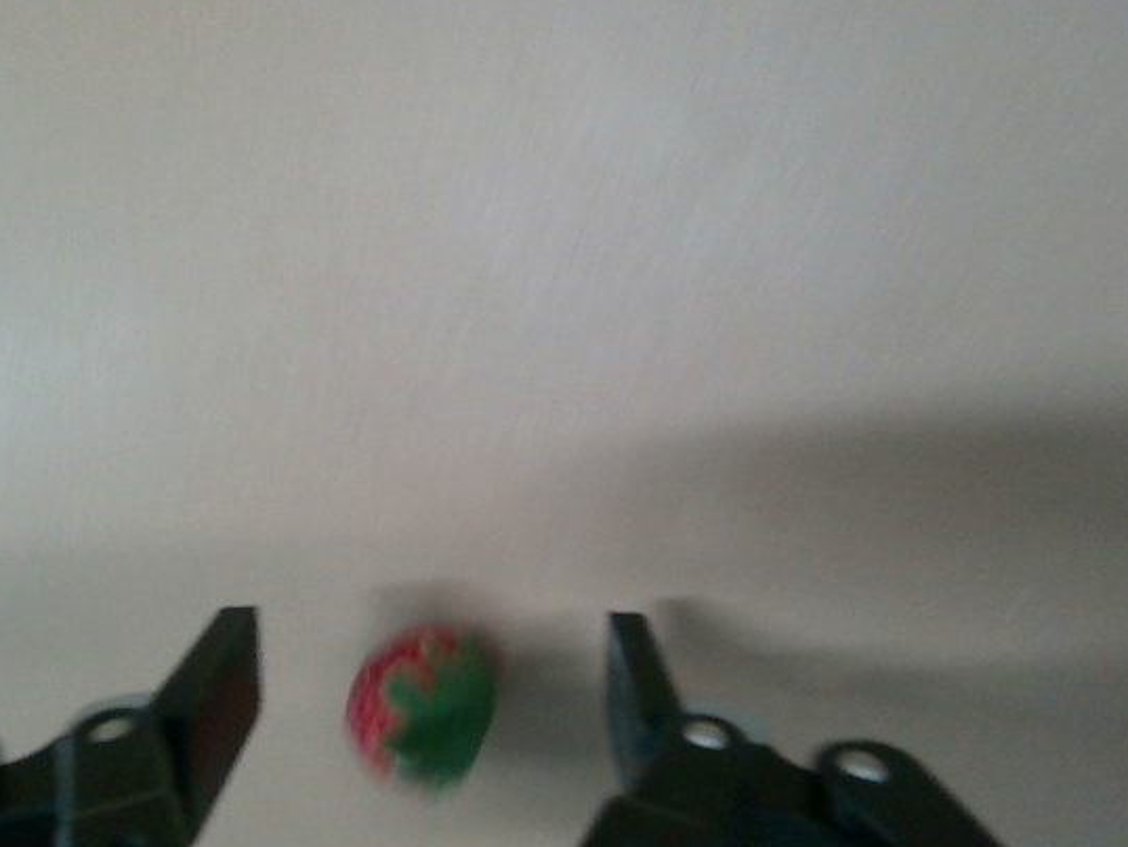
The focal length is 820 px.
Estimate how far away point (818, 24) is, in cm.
14.8
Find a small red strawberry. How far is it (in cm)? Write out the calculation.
Location: (423, 694)
Opposite edges: (353, 681), (489, 726)
Apparent size = sqrt((489 - 353)**2 + (726 - 681)**2) = 143 px
Actual size ~ 3.0 cm
Depth = focal length * actual size / apparent size = 820 * 3.0 / 143 = 17.2 cm
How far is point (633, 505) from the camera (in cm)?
16.5
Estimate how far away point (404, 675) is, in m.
0.17
